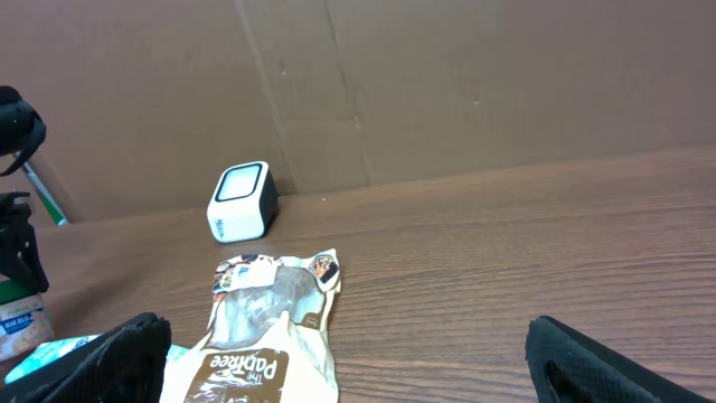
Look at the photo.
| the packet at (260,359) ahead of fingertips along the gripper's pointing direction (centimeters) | 14 |
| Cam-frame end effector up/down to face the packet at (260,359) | down |
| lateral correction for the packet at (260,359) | left |
